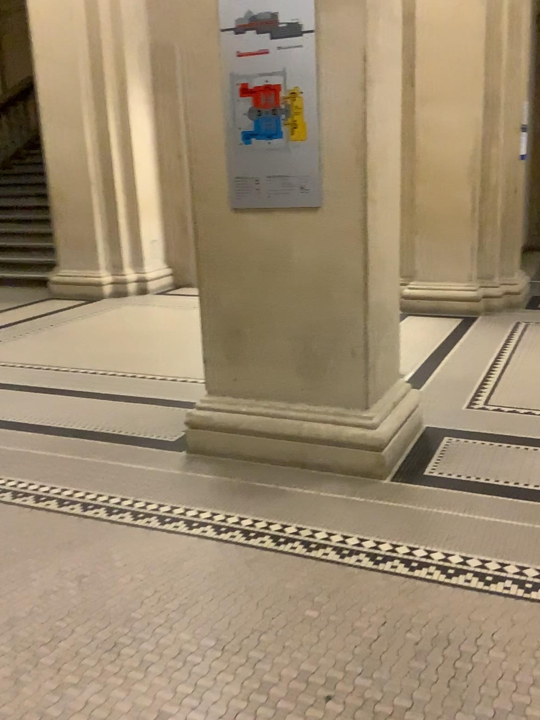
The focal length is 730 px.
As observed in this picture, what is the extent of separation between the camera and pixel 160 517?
9.65 ft

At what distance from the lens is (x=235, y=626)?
2.22 m

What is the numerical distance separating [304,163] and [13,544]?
6.22 ft

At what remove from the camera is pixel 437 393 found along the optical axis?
4260 millimetres

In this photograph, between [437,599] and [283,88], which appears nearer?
[437,599]

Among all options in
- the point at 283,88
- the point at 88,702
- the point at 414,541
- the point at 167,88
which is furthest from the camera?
the point at 167,88

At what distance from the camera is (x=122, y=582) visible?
2.48m

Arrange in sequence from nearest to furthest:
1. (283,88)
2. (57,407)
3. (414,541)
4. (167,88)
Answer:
1. (414,541)
2. (283,88)
3. (167,88)
4. (57,407)

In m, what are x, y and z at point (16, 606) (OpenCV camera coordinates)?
(-0.81, 0.79, 2.37)

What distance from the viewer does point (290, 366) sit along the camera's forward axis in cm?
333

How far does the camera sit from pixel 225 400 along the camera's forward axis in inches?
137

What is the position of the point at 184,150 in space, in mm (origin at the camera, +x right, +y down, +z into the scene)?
(-387, -947, 3293)

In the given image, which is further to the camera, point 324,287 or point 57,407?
point 57,407

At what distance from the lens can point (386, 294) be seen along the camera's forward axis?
3462mm

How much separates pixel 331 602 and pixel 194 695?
1.83ft

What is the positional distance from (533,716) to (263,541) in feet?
3.78

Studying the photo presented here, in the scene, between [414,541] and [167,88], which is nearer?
[414,541]

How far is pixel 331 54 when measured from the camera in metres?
2.88

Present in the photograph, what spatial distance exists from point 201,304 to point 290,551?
1297 mm

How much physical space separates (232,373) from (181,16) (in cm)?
159

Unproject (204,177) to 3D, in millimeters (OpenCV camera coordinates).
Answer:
(-291, -814, 3256)

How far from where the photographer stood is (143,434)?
12.7 feet

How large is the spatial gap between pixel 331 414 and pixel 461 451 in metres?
0.68
